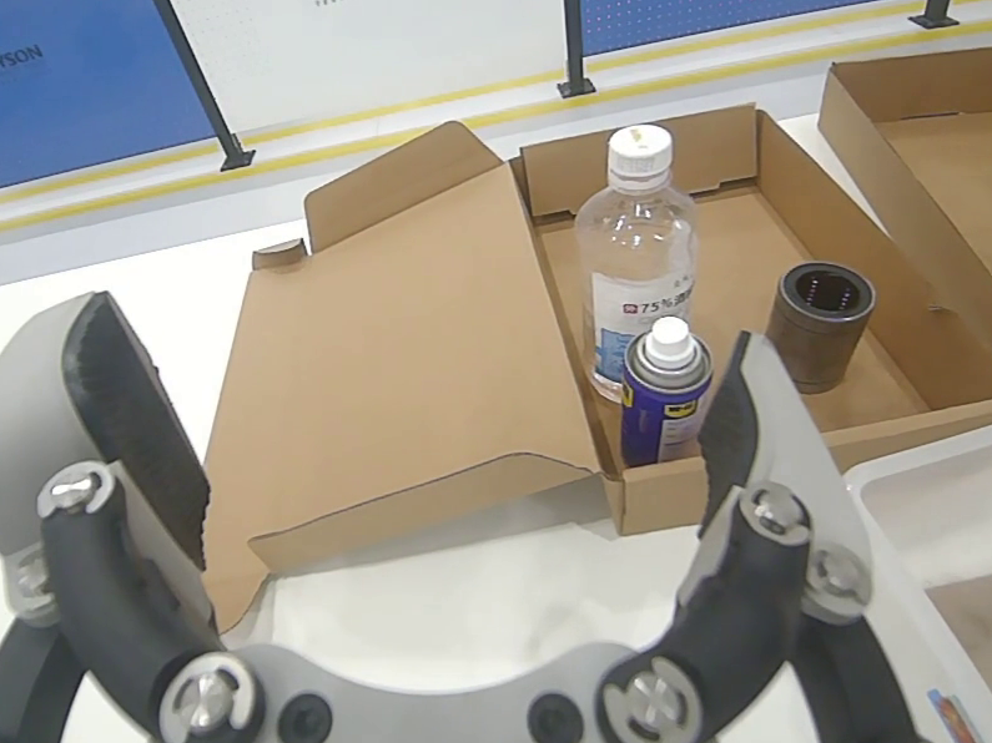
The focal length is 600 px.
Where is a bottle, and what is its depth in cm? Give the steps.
Location: (633, 232)
Opposite edges: (583, 266), (695, 258)
Span in pixels = sqrt((695 - 583)^2 + (266 - 258)^2) = 112 px
Real span ≈ 5.9 cm
Distance from the camera = focal length * real span / span in pixels = 600 * 5.9 / 112 = 31.6 cm
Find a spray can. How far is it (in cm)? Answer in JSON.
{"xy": [666, 364], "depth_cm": 29.3}
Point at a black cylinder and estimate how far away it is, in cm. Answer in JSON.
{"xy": [821, 309], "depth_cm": 35.9}
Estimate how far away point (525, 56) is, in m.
2.383
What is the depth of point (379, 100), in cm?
248.0
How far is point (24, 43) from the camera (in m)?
2.207
